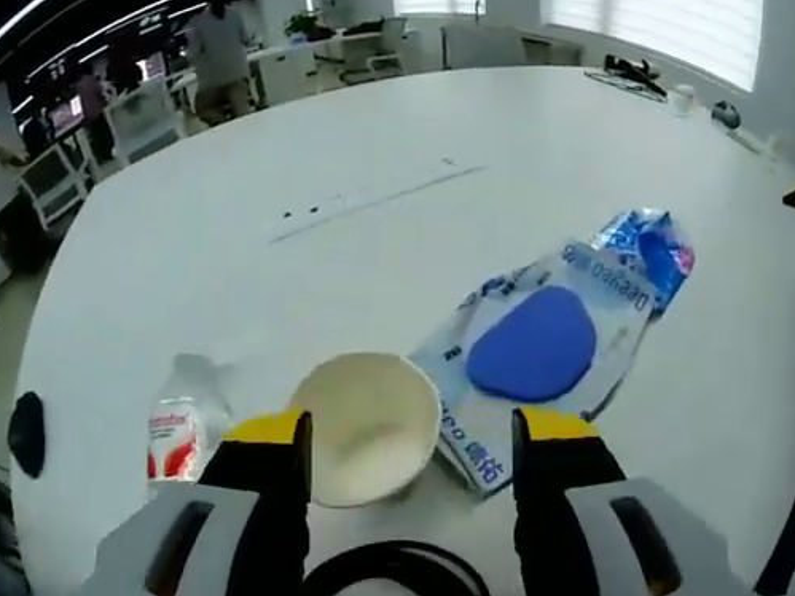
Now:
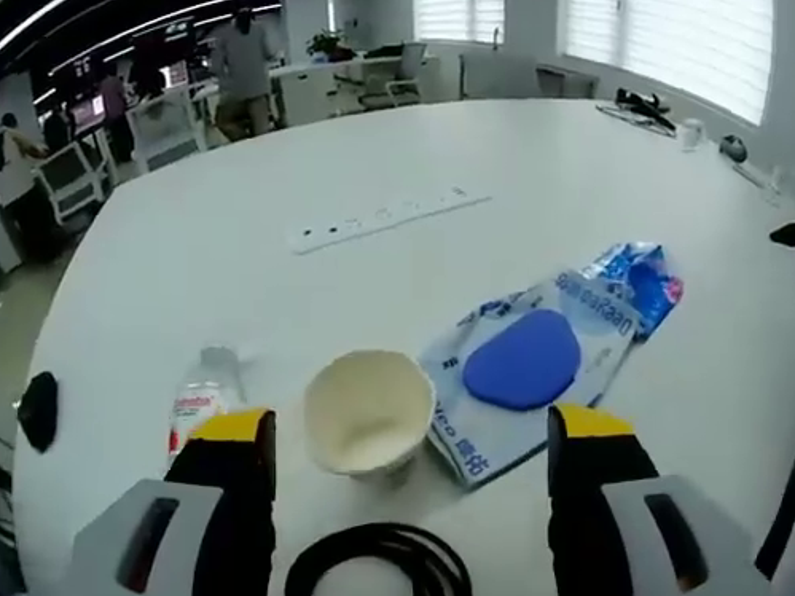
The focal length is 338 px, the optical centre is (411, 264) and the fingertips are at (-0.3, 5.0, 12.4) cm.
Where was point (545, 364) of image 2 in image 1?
[558, 349]
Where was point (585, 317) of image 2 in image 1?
[598, 293]
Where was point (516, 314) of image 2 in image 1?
[523, 293]
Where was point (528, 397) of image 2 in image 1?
[542, 388]
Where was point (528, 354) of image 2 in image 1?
[538, 338]
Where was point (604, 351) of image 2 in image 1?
[621, 330]
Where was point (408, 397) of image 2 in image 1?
[408, 404]
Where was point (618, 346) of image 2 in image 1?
[635, 324]
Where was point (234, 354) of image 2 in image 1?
[210, 361]
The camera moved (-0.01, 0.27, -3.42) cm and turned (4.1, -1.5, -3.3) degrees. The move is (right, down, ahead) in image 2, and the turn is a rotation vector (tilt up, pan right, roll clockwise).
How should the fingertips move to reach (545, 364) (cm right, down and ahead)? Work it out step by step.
In image 1: (558, 349)
Lens distortion: small
Corrected for the turn = (558, 349) rotated by (-4.1, 1.5, 3.3) degrees = (566, 385)
Parallax in x = 566 - 545 = 21 px
Pixels from centre = 566 - 411 = 155 px
Depth = (focal length * move right - pixels from centre * move ahead) / parallax = (338 * (-0.01) - 155 * (-3.42)) / 21 = (-3.38 - (-530.1)) / 21 = 526.72 / 21 = 25.1 cm
Right of the camera: about 10.9 cm
Down from the camera: about 8.1 cm
From the fingertips = (right, down, depth) - fingertips = (10.9, 8.1, 25.1) - (-0.3, 5.0, 12.4) = (11.2, 3.1, 12.7) cm
Between the fingers? no
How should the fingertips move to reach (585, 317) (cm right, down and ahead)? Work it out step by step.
In image 1: (598, 293)
Lens distortion: noticeable, but triangulation still works here
Corrected for the turn = (598, 293) rotated by (-4.1, 1.5, 3.3) degrees = (609, 329)
Parallax in x = 609 - 585 = 24 px
Pixels from centre = 609 - 411 = 198 px
Depth = (focal length * move right - pixels from centre * move ahead) / parallax = (338 * (-0.01) - 198 * (-3.42)) / 24 = (-3.38 - (-677.16)) / 24 = 673.78 / 24 = 28.1 cm
Right of the camera: about 16.2 cm
Down from the camera: about 5.0 cm
From the fingertips = (right, down, depth) - fingertips = (16.2, 5.0, 28.1) - (-0.3, 5.0, 12.4) = (16.5, 0.0, 15.7) cm
Between the fingers? no
